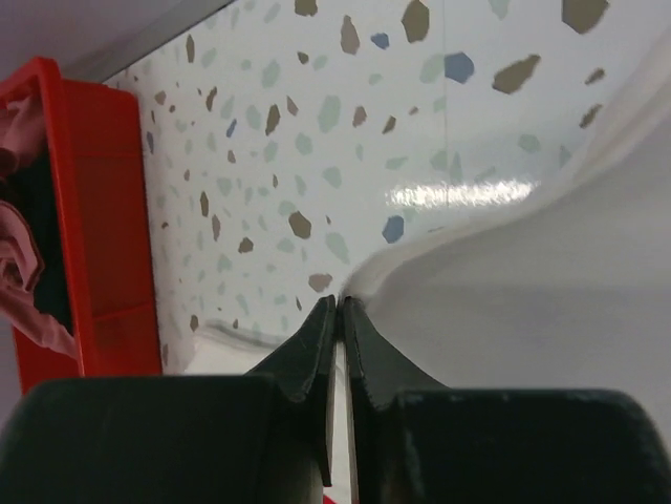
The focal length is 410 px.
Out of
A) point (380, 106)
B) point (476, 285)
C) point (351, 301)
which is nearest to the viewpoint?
point (351, 301)

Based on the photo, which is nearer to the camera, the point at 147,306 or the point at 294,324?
the point at 294,324

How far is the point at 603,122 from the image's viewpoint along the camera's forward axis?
0.149 metres

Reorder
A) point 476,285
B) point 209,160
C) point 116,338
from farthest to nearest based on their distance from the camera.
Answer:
point 116,338 → point 209,160 → point 476,285

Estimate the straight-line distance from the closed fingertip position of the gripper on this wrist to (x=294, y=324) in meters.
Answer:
0.139

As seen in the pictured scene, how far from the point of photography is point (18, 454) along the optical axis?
31 mm

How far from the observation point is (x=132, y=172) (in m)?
0.386

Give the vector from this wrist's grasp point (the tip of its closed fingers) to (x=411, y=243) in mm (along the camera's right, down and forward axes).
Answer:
(36, -26, 60)

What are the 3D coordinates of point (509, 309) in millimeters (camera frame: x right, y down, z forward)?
(72, 22, 178)

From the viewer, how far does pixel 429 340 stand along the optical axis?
0.204 metres

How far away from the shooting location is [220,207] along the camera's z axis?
0.319m

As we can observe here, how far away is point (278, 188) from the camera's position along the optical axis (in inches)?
10.68

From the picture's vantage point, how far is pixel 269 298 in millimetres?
294

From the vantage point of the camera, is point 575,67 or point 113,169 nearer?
point 575,67

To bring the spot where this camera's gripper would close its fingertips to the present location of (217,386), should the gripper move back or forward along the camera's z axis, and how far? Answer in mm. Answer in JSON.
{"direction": "back", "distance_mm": 116}

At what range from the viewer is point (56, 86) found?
0.323m

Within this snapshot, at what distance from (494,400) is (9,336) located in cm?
72.3

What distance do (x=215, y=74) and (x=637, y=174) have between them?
0.894ft

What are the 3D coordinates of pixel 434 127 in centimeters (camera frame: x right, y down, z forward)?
(4.3, -6.1, 19.3)

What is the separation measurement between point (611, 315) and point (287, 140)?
197mm

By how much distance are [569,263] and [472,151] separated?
0.205ft

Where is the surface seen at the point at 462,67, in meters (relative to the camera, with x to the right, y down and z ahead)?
(0.052, -0.084, 0.180)

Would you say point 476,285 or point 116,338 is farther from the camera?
point 116,338

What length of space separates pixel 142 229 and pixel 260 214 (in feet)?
0.584

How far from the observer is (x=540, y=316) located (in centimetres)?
17.1

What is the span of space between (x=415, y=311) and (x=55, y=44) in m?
0.492

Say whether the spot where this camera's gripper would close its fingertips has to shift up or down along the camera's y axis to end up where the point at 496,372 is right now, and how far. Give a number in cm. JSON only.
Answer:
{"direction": "down", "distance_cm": 3.4}
